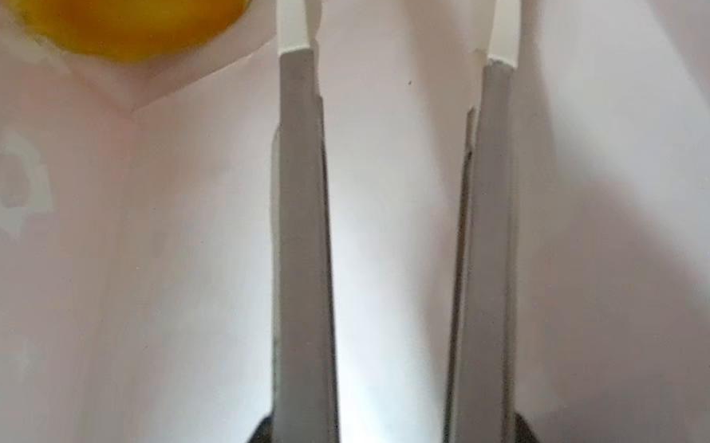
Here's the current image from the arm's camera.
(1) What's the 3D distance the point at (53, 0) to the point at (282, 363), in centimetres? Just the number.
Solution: 16.0
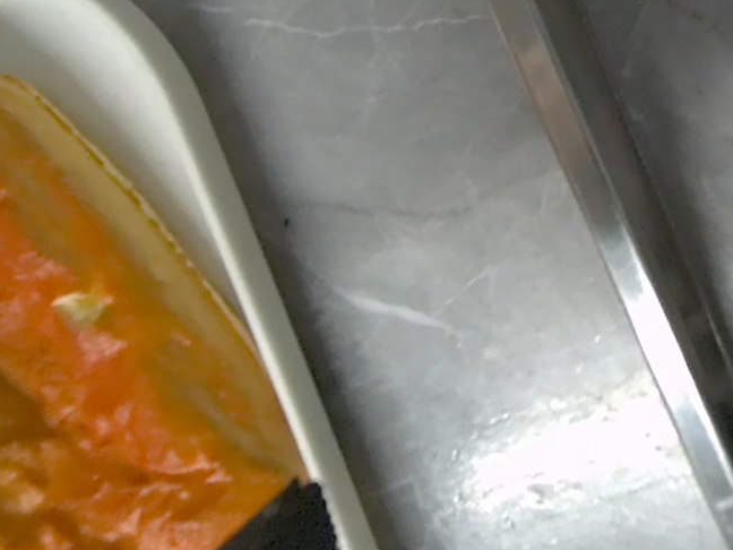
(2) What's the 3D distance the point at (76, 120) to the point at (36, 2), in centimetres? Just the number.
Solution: 2.2
